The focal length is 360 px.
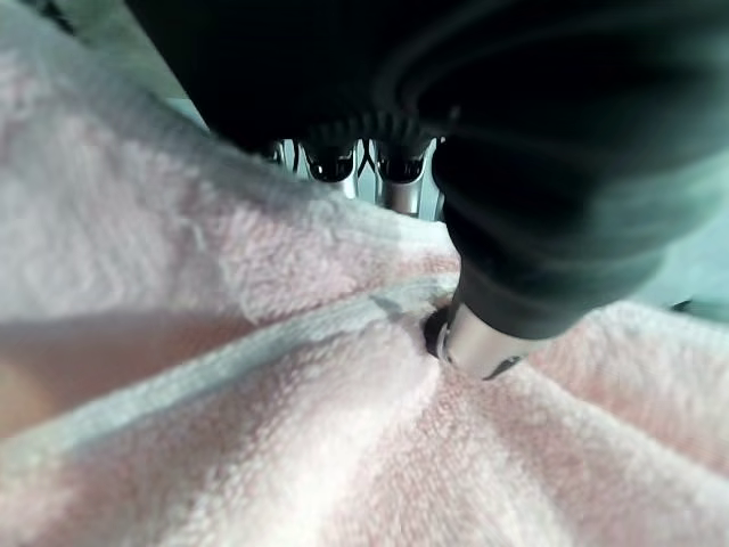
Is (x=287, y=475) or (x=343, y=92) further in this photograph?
(x=287, y=475)

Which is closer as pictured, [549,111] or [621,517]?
[549,111]

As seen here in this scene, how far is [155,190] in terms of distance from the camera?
13.3 cm

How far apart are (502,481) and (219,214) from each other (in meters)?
0.141

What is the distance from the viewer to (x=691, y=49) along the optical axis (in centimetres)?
3.7

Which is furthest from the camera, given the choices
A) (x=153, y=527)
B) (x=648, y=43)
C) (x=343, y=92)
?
(x=153, y=527)

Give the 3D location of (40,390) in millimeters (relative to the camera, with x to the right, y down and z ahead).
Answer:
(-117, 34, 125)

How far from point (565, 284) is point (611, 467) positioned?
0.346 ft

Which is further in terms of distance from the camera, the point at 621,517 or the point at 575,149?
the point at 621,517

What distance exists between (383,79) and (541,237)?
1.49 inches

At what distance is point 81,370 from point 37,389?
1.4 cm

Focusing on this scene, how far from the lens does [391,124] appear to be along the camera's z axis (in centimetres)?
8.0

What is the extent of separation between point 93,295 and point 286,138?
0.103 meters

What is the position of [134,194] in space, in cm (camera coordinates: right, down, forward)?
(-8.8, -3.7, 13.3)

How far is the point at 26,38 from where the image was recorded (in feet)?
0.363

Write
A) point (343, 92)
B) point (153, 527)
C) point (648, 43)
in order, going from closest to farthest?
point (648, 43), point (343, 92), point (153, 527)

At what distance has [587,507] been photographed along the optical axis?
0.127m

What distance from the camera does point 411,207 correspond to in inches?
5.04

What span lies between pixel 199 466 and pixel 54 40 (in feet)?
0.482

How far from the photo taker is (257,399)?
0.419 ft

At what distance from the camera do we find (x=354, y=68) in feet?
0.201

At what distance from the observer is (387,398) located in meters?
0.126

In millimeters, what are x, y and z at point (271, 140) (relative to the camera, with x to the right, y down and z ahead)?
(-26, -40, 93)
